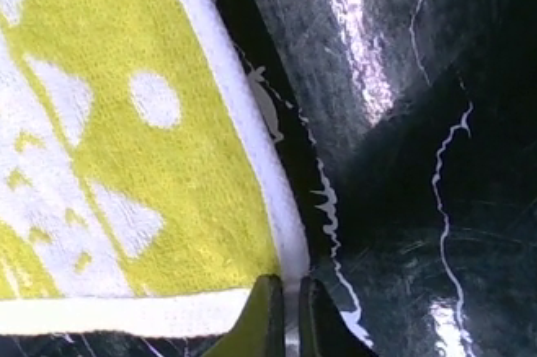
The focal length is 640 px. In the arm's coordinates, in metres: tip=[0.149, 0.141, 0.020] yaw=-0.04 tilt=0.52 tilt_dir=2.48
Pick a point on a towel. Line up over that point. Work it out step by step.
Towel: pixel (23, 147)
Spot straight below the gripper: (313, 266)
Offset right in the image ≈ -0.077 m
Offset up in the image ≈ 0.023 m
Image right, in the arm's axes = (cos(yaw), sin(yaw)) = (cos(-0.04), sin(-0.04)) = (0.999, -0.040)
Image up, in the arm's axes = (-sin(yaw), cos(yaw)) = (0.040, 0.999)
Move = offset right * image right + offset up * image up = -0.077 * (0.999, -0.040) + 0.023 * (0.040, 0.999) = (-0.076, 0.026) m
Goal = tip + move = (0.149, 0.141) + (-0.076, 0.026) = (0.073, 0.167) m
Distance to move = sqrt((-0.076)^2 + 0.026^2) = 0.080 m
Lined up before moving (within 0.02 m)? 0.080 >= 0.02, so no
